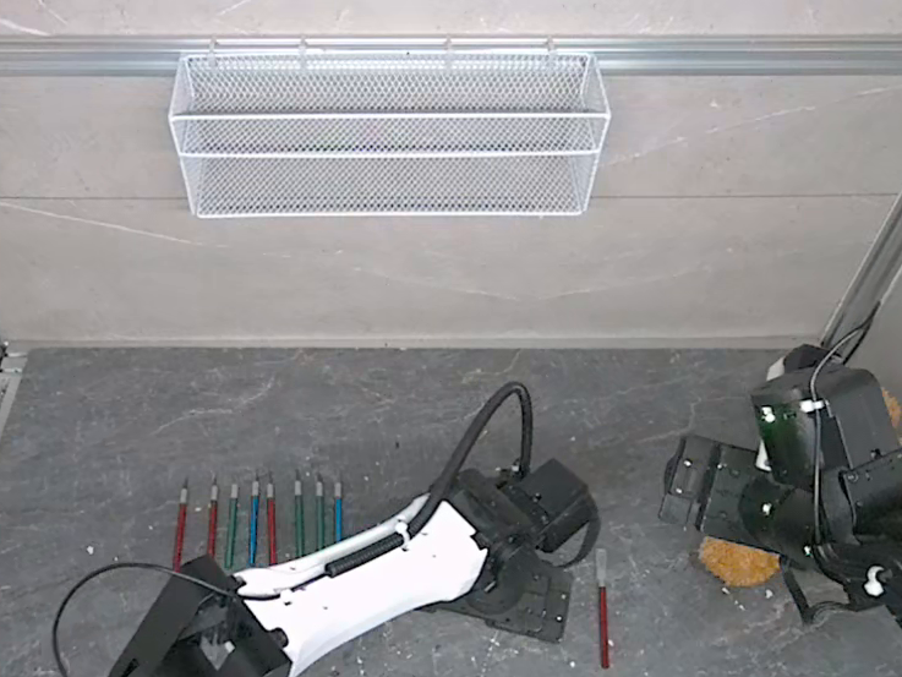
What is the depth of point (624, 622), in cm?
97.2
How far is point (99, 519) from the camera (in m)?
1.060
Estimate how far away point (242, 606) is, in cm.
52.6
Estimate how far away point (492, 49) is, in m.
0.917
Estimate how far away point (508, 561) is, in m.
0.646
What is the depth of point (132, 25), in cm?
92.2
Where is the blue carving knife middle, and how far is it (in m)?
(256, 512), 1.059 m
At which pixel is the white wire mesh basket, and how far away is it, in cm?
(250, 143), 90.2 cm
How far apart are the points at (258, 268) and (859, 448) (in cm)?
82.7
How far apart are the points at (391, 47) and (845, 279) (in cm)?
70.7
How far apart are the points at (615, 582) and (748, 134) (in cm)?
53.6
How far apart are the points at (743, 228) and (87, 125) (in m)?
0.804
